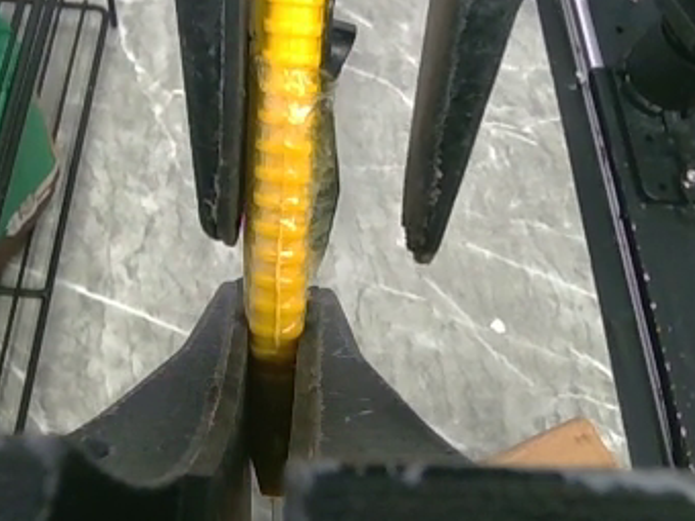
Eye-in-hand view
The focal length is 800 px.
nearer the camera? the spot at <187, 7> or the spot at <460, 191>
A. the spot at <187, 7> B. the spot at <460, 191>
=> A
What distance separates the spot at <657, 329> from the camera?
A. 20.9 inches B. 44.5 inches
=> A
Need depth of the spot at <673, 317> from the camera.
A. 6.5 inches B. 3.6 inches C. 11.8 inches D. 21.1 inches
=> D
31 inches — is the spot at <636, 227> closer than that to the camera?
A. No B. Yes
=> B
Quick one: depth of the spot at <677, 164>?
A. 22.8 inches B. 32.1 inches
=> A
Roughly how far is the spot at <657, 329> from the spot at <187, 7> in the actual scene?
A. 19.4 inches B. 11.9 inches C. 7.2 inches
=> A
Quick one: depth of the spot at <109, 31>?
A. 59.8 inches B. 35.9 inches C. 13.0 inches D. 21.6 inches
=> D
